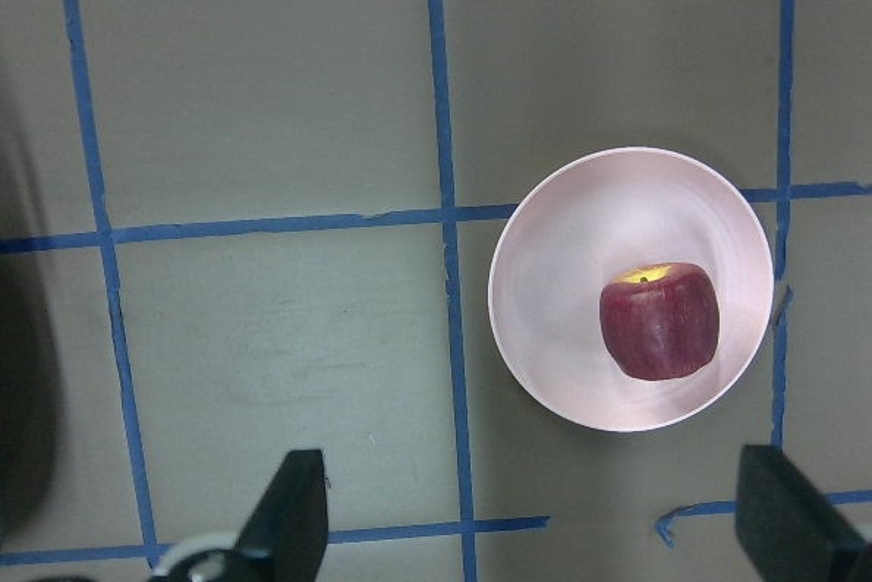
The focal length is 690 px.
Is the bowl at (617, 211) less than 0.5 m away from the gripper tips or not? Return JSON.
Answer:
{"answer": true}
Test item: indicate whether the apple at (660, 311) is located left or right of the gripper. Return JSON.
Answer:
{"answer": "right"}
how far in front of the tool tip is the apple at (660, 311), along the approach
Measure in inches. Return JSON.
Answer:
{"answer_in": 10.3}
